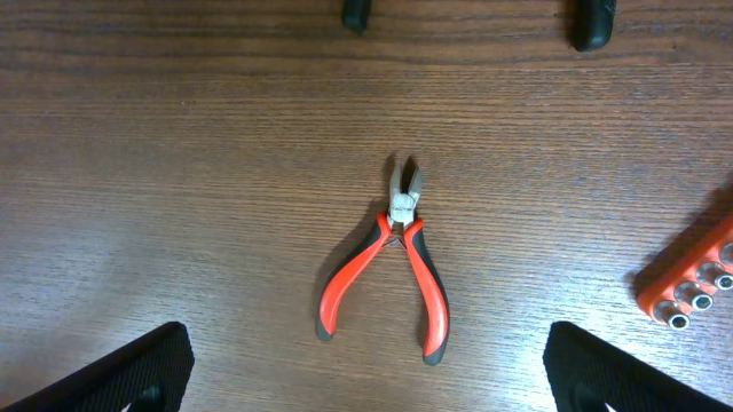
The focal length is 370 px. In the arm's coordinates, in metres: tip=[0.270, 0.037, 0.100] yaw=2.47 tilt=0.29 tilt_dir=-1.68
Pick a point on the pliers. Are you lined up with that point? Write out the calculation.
Pliers: pixel (403, 200)
Going straight down, the gripper lands at: (394, 236)
Gap right in the picture ≈ 0.005 m
Gap up in the picture ≈ 0.019 m
Picture right, in the arm's axes = (cos(yaw), sin(yaw)) = (cos(2.47), sin(2.47)) = (-0.783, 0.622)
Picture up, in the arm's axes = (-sin(yaw), cos(yaw)) = (-0.622, -0.783)
Move = gap right × picture right + gap up × picture up = 0.005 × (-0.783, 0.622) + 0.019 × (-0.622, -0.783) = (-0.016, -0.012) m
New position = tip + move = (0.270, 0.037) + (-0.016, -0.012) = (0.254, 0.025) m
Distance to move = √((-0.016)² + (-0.012)²) = 0.02000 m
Lined up (within 0.02 m)? 0.02000 ≥ 0.02, so no
